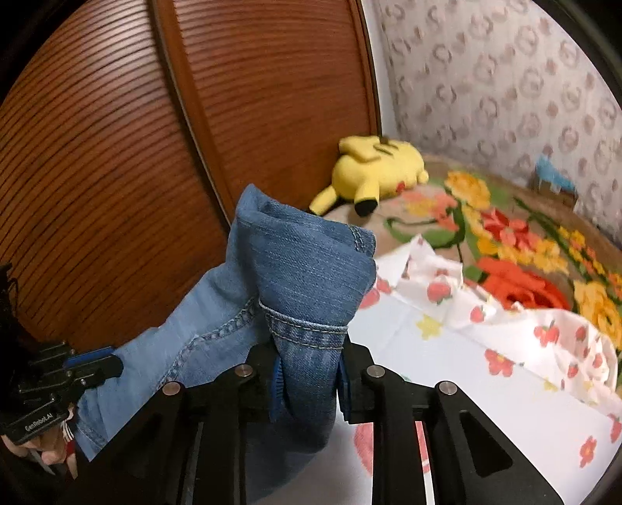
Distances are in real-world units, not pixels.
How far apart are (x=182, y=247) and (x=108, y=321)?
303 mm

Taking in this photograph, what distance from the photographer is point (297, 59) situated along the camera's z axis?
1.640ft

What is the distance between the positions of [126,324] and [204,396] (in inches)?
26.02

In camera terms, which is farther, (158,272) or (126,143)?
(158,272)

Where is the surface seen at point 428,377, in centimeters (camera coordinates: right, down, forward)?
(8.2, 7.7, 13.8)

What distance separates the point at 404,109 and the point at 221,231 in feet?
5.367

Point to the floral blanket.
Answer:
(524, 248)

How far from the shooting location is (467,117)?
3.665ft

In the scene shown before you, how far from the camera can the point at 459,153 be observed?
52.45 inches

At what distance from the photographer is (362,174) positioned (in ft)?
2.086

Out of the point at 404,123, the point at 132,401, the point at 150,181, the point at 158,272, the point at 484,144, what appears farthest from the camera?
the point at 404,123

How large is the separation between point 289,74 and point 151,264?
2.068 feet

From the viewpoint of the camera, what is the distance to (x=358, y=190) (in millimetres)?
611

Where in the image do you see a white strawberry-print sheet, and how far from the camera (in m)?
(486, 349), 0.138 m

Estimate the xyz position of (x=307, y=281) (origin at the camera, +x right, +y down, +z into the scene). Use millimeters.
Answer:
(-1, 6, 83)

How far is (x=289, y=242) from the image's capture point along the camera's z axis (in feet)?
0.280

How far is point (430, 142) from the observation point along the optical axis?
1455 millimetres

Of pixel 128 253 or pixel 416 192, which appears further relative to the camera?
pixel 416 192

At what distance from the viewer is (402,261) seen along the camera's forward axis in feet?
1.513
